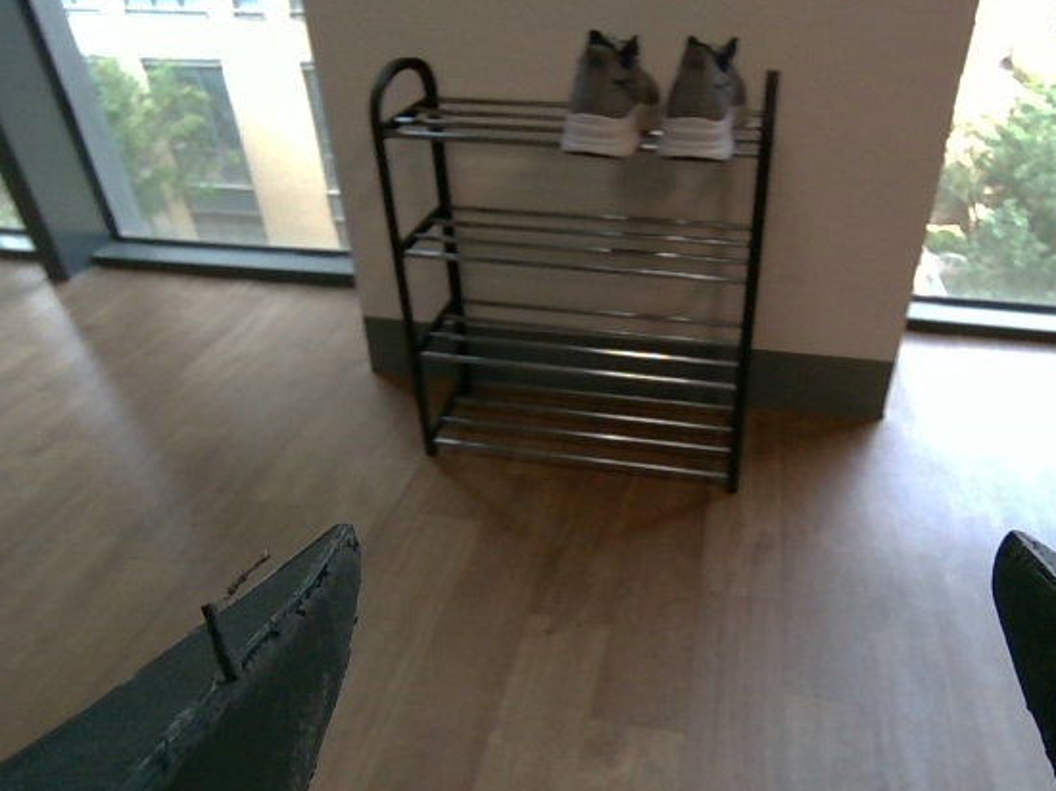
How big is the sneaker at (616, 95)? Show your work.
Real span ≈ 13.3 cm
Endpoints: (606, 155), (626, 42)
Apparent span = √((626 - 606)² + (155 - 42)²) = 115 px
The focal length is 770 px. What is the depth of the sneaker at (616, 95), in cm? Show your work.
Depth = focal length × real span / apparent span = 770 × 13.3 / 115 = 89.1 cm
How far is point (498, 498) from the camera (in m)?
1.061
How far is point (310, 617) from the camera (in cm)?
8.3
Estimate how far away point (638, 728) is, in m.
0.775
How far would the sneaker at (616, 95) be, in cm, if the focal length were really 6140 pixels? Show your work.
Depth = focal length × real span / apparent span = 6140 × 13.3 / 115 = 710.1 cm
